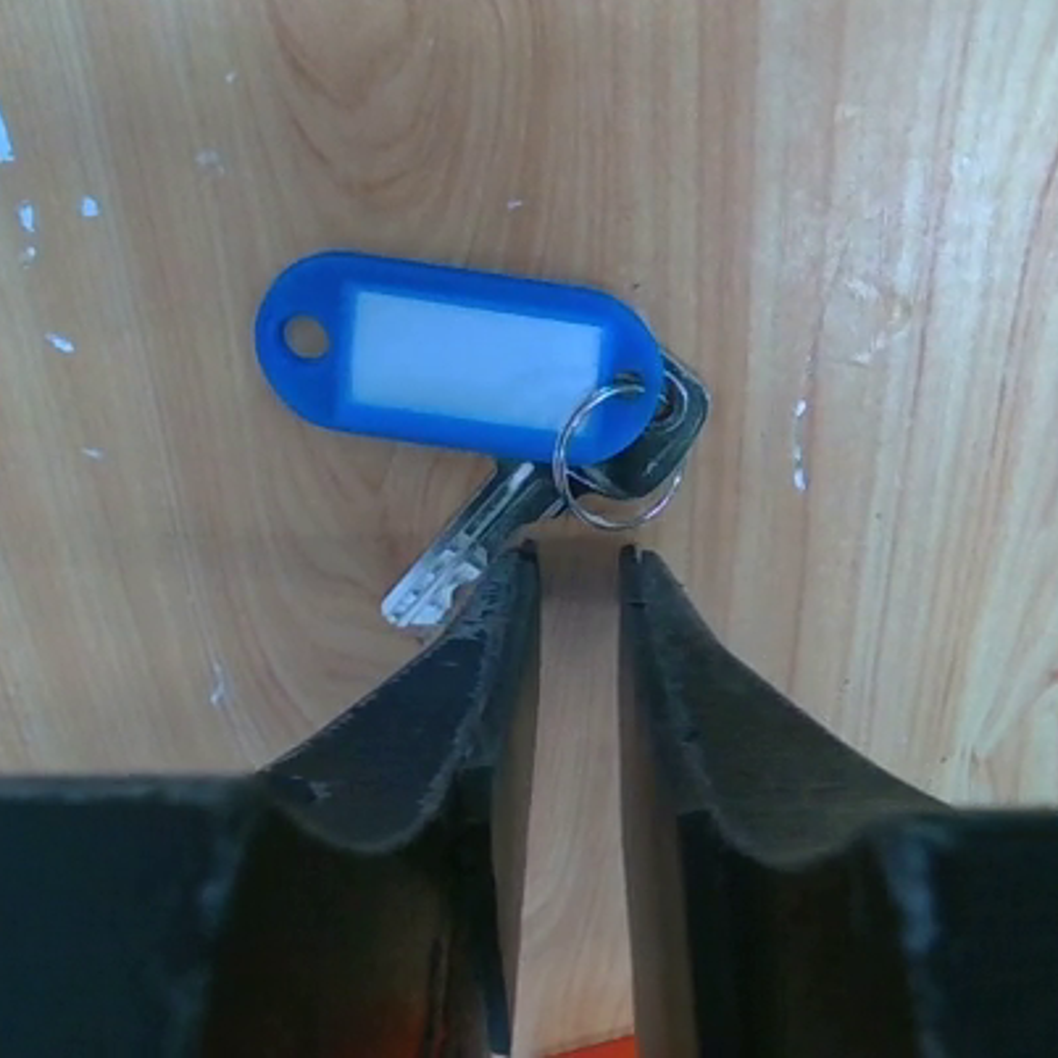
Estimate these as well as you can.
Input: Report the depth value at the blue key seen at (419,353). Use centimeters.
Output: Roughly 13.2 cm
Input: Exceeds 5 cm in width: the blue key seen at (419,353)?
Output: No
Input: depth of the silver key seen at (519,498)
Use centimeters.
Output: Roughly 14.5 cm
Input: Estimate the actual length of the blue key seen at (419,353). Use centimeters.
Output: Roughly 4.8 cm
